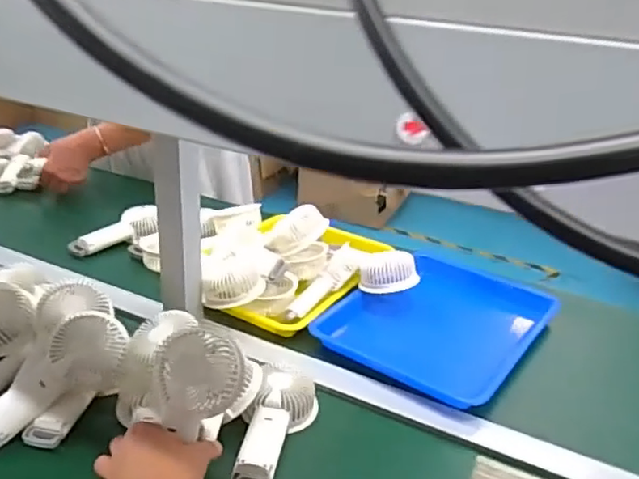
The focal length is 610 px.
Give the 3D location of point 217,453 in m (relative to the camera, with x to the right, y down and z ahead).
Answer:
(-0.099, 0.207, 0.572)

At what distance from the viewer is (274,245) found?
944 mm

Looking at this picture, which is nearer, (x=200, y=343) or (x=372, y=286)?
(x=200, y=343)

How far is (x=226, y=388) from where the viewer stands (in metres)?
0.56

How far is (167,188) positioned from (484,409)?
45.8 cm

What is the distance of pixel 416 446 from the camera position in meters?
0.67

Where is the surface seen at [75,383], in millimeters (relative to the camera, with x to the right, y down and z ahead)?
(-268, 159, 652)

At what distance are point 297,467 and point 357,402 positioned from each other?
0.341ft

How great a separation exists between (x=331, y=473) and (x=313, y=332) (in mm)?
207

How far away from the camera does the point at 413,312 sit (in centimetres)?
89.5

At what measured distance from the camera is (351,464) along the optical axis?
666 mm

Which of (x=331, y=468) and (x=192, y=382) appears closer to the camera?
(x=192, y=382)

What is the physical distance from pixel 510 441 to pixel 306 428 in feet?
0.74

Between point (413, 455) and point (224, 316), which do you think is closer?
point (413, 455)

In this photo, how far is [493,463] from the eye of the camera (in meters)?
0.64

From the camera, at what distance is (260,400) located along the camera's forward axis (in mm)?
667

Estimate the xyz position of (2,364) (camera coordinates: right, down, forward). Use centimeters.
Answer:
(-36.6, 14.5, 68.5)

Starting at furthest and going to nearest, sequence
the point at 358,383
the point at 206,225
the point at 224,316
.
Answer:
the point at 206,225 > the point at 224,316 > the point at 358,383

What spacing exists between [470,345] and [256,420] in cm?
34.0

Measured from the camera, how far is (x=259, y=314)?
83.8cm

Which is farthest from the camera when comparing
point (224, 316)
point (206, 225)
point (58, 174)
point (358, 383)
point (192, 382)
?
point (58, 174)

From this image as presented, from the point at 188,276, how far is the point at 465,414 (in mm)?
385

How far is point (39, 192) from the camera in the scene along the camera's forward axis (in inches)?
48.72
